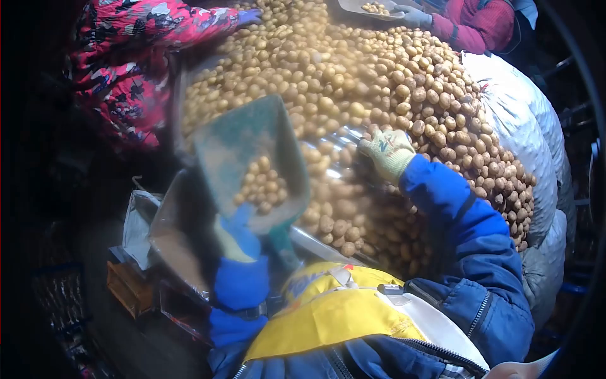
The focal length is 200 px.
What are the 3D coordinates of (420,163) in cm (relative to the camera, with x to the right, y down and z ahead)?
(19.4, -4.3, 30.1)

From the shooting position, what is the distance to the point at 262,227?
1.195 ft

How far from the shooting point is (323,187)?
0.435m

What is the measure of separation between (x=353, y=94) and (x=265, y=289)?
0.473 m

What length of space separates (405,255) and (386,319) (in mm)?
312

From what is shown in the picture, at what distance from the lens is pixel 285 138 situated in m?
0.356

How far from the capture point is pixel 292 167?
36.8cm

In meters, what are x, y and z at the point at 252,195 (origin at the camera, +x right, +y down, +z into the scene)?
(-0.117, 0.013, 0.386)

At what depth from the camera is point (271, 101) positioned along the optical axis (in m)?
0.332

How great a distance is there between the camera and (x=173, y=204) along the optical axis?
44.7 centimetres

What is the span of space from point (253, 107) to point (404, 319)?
0.389 metres

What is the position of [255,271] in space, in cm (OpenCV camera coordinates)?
(-9.4, 14.2, 30.5)

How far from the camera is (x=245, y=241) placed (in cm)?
31.1

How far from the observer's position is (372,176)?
1.475 ft

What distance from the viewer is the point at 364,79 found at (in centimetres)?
40.6

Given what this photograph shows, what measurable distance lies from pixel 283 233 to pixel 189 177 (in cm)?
30.6

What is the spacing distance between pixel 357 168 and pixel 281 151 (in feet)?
0.617
